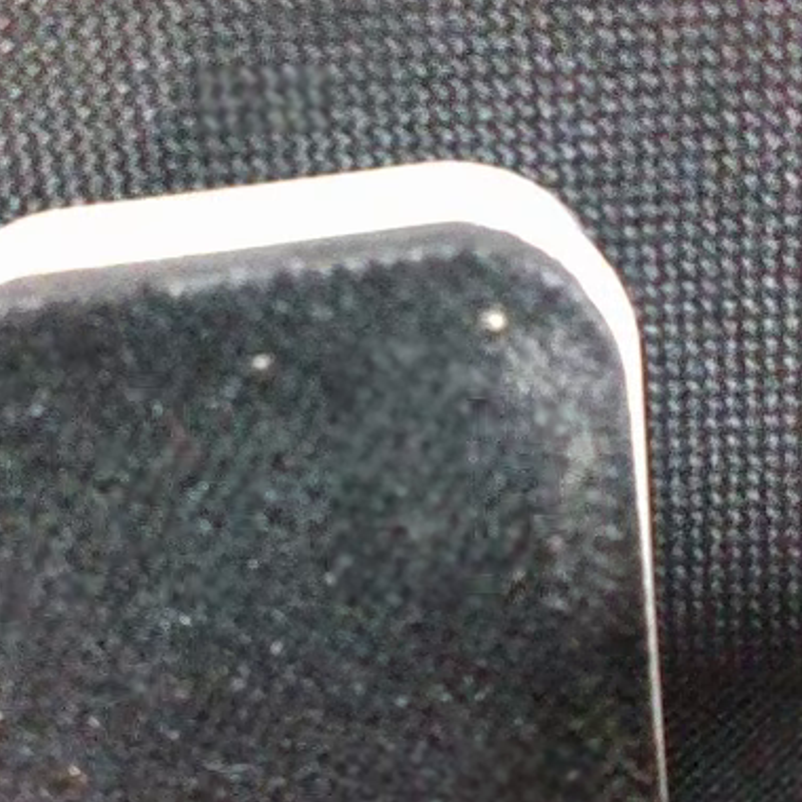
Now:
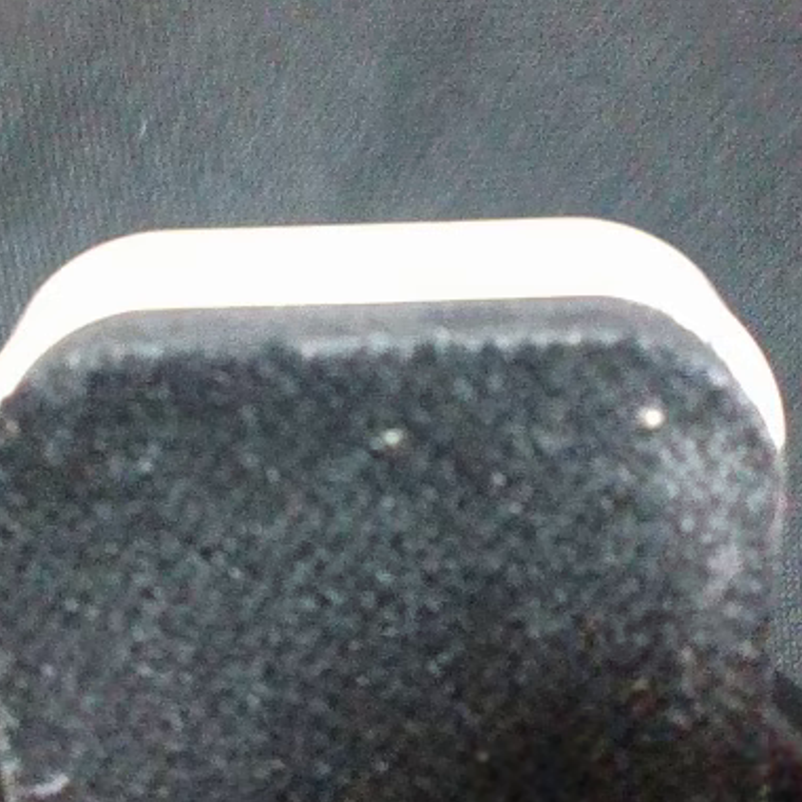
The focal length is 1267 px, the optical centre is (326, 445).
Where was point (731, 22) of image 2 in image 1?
out of view
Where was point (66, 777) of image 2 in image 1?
moved
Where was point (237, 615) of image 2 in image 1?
moved
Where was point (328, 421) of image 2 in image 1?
moved
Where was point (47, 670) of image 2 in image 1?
moved
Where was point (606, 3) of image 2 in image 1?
out of view
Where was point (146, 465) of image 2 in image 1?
moved
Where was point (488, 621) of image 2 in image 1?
moved
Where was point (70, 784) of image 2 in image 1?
moved
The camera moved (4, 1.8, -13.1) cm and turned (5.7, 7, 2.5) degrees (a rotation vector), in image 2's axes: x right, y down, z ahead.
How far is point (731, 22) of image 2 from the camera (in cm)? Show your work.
In image 1: out of view, so can't triangulate
Depth by eye ≈ 25.0 cm
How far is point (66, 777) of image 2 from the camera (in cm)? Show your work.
In image 1: it moved, so can't triangulate
Depth by eye ≈ 9.1 cm
